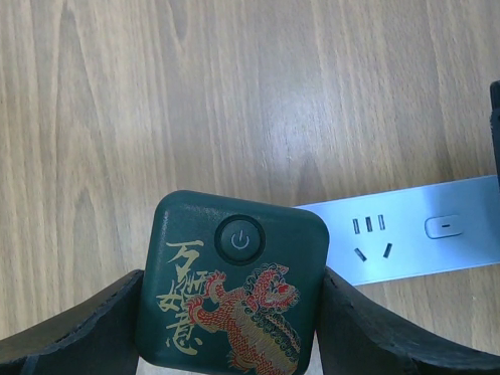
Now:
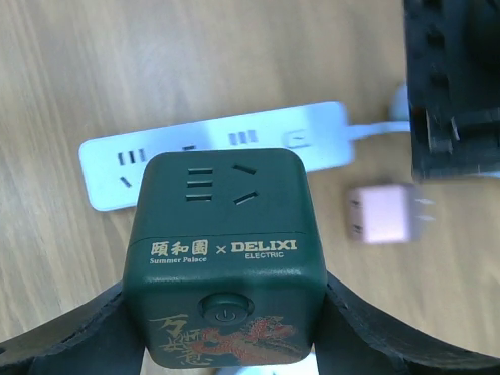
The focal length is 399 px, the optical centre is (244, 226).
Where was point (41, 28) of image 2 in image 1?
[172, 80]
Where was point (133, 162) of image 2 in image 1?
hidden
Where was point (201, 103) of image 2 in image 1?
[333, 168]
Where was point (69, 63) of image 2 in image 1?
[194, 116]
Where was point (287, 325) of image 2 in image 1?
moved
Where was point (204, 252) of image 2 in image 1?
moved
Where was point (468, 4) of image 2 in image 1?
out of view
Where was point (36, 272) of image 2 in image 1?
hidden
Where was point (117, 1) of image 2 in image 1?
[252, 52]
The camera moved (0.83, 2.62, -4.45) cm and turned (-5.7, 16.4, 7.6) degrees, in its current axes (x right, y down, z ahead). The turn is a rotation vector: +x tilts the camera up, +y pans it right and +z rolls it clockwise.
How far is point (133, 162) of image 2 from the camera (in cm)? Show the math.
Match in image 1: hidden, so can't triangulate
Estimated depth ≈ 24.1 cm
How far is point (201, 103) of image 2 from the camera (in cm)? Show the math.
Match in image 1: (333, 168)
Lens distortion: small
With the camera's turn undone = (333, 168) rotated by (5.7, -16.4, -7.6) degrees = (207, 124)
Disparity in y = 124 - 103 = 21 px
Pixels from centre = 124 - 226 = -102 px
Depth = (focal length * move down - pixels from centre * move ahead) / disparity = (399 * 2.62 - (-102) * (-4.45)) / 21 = (1045.38 - 453.9) / 21 = 591.48 / 21 = 28.2 cm
